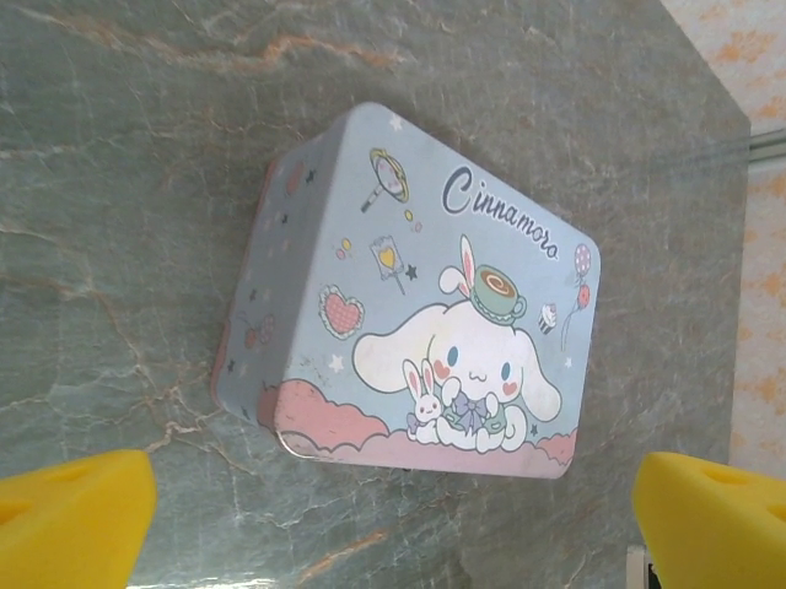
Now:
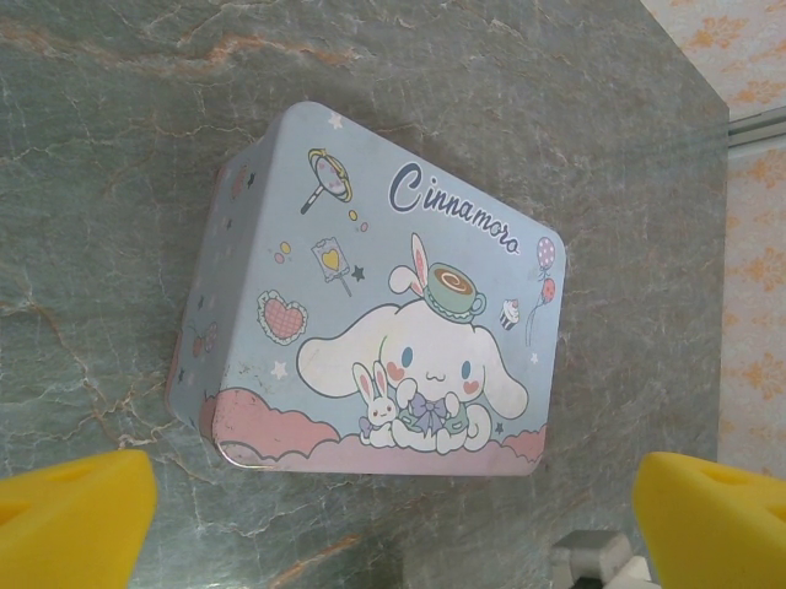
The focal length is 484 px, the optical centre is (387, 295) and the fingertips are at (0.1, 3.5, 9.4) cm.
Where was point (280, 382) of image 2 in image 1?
[337, 375]
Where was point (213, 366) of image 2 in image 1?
[271, 357]
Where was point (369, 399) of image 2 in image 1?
[416, 396]
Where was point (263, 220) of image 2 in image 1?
[327, 216]
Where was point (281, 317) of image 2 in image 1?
[340, 312]
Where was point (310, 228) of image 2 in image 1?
[369, 226]
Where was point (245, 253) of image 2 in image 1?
[307, 248]
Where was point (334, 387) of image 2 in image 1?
[385, 382]
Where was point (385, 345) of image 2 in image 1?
[433, 343]
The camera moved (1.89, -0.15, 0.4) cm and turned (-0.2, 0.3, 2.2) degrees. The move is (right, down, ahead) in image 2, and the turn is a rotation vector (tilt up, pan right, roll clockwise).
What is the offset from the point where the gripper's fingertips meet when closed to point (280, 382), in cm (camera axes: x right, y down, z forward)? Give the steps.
Same point in image 1: (337, 375)
Lens distortion: small
Without the rotation = (337, 375) rotated by (0.2, -0.3, -2.2) degrees = (338, 375)
Shift in x = 338 - 280 = 58 px
Pixels from centre = 338 - 387 = -49 px
Depth = (focal length · move right - pixels from centre · move ahead) / shift = (484 · 1.89 - (-49) · 0.4) / 58 = (914.76 - (-19.6)) / 58 = 934.36 / 58 = 16.1 cm
Right of the camera = (x - centre x) · depth / focal length = (280 - 387) · 16.1 / 484 = -3.6 cm
Down from the camera = (y - centre y) · depth / focal length = (382 - 295) · 16.1 / 484 = 2.9 cm
Offset = (right, down, depth) - fingertips = (-3.6, 2.9, 16.1) - (0.1, 3.5, 9.4) = (-3.7, -0.6, 6.7) cm
If I closed now, would that point be between the fingertips? no
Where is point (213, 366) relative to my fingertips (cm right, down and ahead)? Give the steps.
Same point in image 1: (271, 357)
Lens distortion: small
Without the rotation = (271, 357) rotated by (0.2, -0.3, -2.2) degrees = (271, 360)
Shift in x = 271 - 213 = 58 px
Pixels from centre = 271 - 387 = -116 px
Depth = (focal length · move right - pixels from centre · move ahead) / shift = (484 · 1.89 - (-116) · 0.4) / 58 = (914.76 - (-46.4)) / 58 = 961.16 / 58 = 16.6 cm
Right of the camera = (x - centre x) · depth / focal length = (213 - 387) · 16.6 / 484 = -6.0 cm
Down from the camera = (y - centre y) · depth / focal length = (366 - 295) · 16.6 / 484 = 2.4 cm
Offset = (right, down, depth) - fingertips = (-6.0, 2.4, 16.6) - (0.1, 3.5, 9.4) = (-6.1, -1.1, 7.2) cm
If I closed now, would that point be between the fingertips? no
